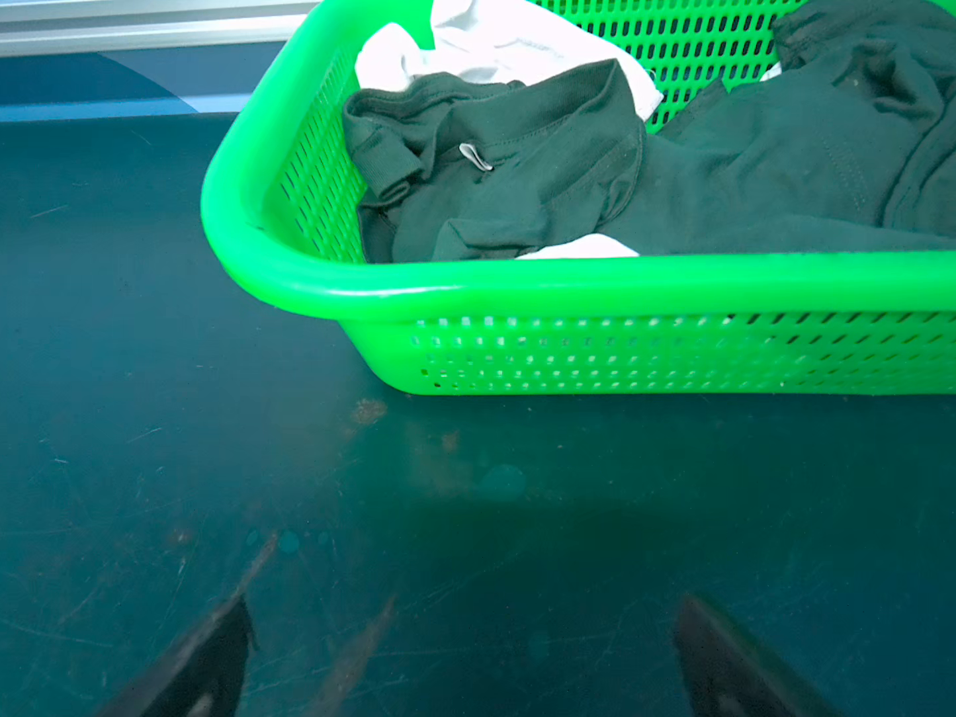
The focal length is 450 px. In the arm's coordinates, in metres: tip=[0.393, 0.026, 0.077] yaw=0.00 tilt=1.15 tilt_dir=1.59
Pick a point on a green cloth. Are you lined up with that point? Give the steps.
Green cloth: at (846, 155)
Where the gripper would land if lowered straight down: (457, 672)
Offset right in the image ≈ 0.182 m
Offset up in the image ≈ 0.178 m
Image right, in the arm's axes = (cos(yaw), sin(yaw)) = (cos(0.00), sin(0.00)) = (1.000, 0.000)
Image up, in the arm's axes = (-sin(yaw), cos(yaw)) = (0.000, 1.000)
Move = offset right × image right + offset up × image up = 0.182 × (1.000, 0.000) + 0.178 × (0.000, 1.000) = (0.182, 0.178) m
Goal = tip + move = (0.393, 0.026) + (0.182, 0.178) = (0.575, 0.204) m
Length of the move = √(0.182² + 0.178²) = 0.255 m
Lined up (within 0.02 m)? 0.255 ≥ 0.02, so no
